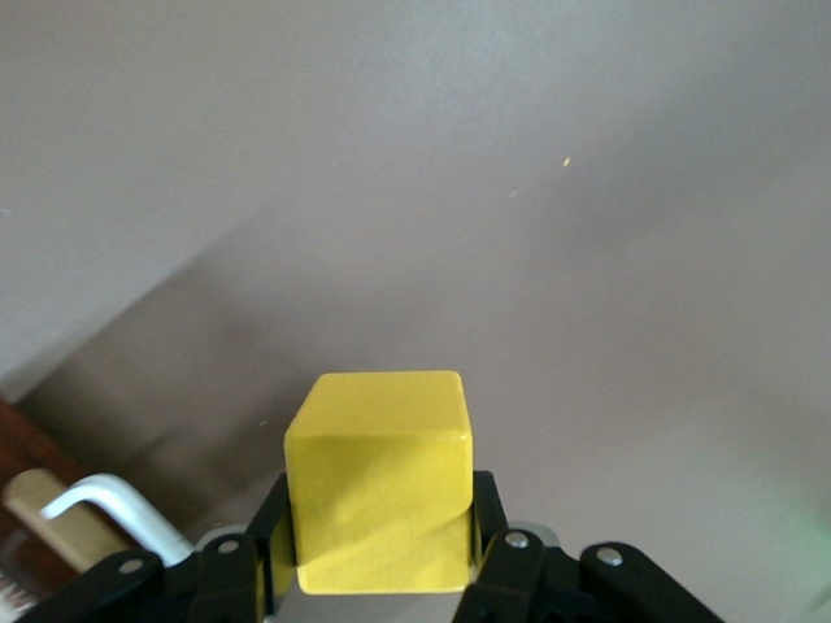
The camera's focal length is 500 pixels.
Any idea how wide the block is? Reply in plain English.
Best guess: 0.050 m.
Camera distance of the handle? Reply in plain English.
Roughly 0.257 m from the viewpoint.
